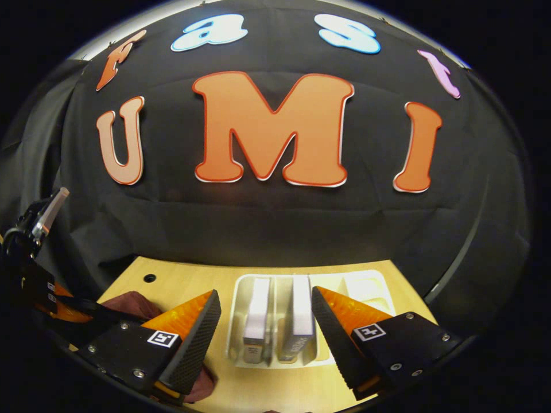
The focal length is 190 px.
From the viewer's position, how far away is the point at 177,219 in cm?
47.9

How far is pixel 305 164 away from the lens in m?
0.390

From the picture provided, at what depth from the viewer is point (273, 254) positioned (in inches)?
21.98

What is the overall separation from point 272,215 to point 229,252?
208 mm

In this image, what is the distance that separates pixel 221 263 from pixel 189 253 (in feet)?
0.379

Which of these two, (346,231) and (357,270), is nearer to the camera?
(346,231)

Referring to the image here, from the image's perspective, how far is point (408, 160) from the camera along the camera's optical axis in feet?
1.253

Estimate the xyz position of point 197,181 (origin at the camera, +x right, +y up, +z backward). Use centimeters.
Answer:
(-18.4, 6.9, -41.0)

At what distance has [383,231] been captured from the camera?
524 mm

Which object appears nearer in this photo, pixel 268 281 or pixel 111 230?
pixel 268 281

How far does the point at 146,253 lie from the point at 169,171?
0.436 meters

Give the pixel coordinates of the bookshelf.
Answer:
(238, 321)

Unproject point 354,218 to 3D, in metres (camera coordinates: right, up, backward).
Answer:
(0.220, -0.037, -0.481)

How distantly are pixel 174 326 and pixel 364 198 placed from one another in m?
0.482

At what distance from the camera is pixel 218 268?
1.996 ft

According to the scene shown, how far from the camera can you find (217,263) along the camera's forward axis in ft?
1.929

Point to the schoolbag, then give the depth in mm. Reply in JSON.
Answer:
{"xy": [131, 304], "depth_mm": 288}

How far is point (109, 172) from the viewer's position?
1.352ft

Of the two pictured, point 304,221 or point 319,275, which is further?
point 304,221
